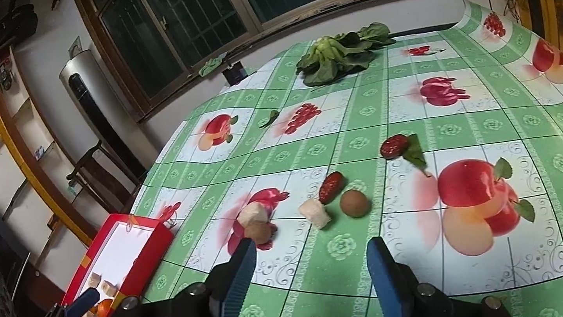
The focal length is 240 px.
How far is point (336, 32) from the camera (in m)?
1.112
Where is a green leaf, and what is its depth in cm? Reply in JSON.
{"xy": [324, 75], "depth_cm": 43.3}
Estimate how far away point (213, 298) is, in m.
0.071
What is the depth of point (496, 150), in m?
0.167
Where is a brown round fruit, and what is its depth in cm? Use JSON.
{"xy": [355, 204], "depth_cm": 18.0}
